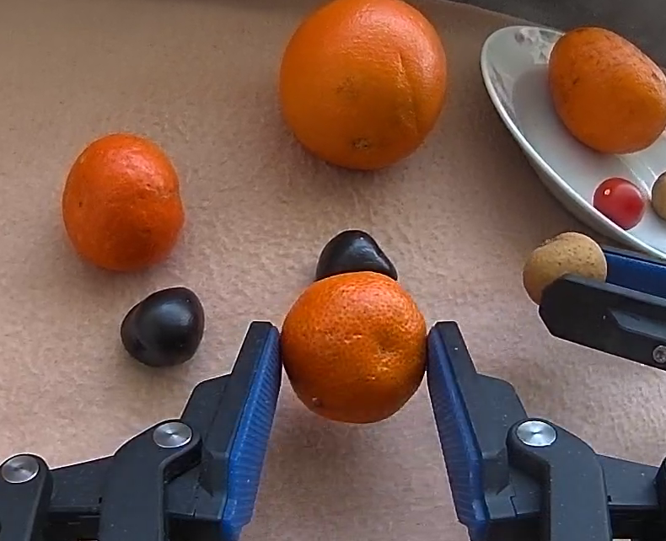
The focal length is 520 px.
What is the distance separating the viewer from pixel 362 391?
0.113 meters

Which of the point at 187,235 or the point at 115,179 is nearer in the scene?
the point at 115,179

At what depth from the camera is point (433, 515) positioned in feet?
0.440

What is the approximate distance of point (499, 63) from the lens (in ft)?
0.775

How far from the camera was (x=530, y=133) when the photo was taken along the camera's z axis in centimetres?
23.3

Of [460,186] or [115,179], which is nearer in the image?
[115,179]

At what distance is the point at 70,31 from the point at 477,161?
20.0cm

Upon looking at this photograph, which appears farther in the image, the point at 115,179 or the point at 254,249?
the point at 254,249

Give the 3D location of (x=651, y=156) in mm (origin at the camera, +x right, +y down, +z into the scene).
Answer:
(190, -63, 262)

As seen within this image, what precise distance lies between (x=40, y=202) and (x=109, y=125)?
0.144 ft

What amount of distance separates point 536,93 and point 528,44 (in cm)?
3.4

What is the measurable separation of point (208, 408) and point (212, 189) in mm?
104

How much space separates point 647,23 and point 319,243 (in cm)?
32.7

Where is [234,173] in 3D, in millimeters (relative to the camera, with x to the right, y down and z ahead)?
(-36, -35, 185)

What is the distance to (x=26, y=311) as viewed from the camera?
0.135 m

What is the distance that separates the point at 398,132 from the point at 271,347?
0.314 ft

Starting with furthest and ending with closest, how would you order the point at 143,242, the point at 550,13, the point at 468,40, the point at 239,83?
the point at 550,13, the point at 468,40, the point at 239,83, the point at 143,242

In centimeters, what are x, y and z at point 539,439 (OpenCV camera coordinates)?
(3.4, 2.9, 7.9)

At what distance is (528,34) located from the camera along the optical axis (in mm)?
263

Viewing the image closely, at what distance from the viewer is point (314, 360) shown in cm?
11.4

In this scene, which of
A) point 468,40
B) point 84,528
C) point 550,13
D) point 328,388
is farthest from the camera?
point 550,13

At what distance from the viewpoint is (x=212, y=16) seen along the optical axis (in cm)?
23.0

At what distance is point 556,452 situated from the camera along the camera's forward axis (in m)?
0.076
